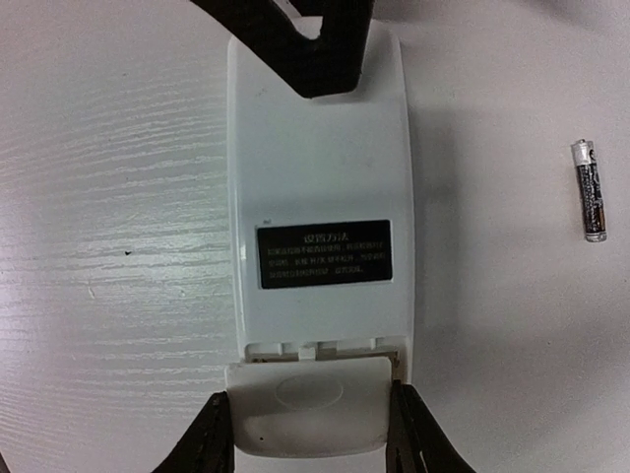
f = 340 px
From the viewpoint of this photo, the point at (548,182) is 11 centimetres away.
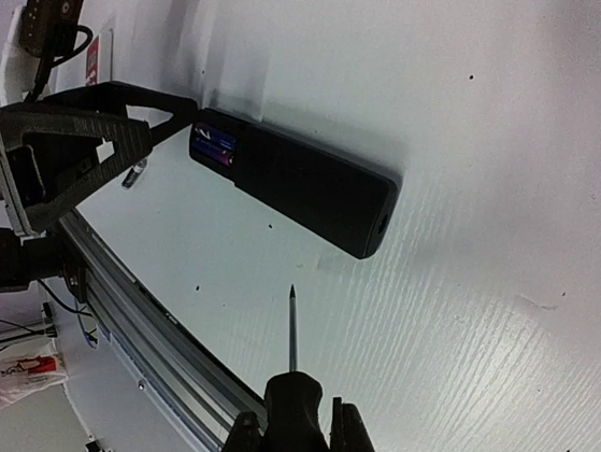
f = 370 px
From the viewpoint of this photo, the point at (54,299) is 61 centimetres away.
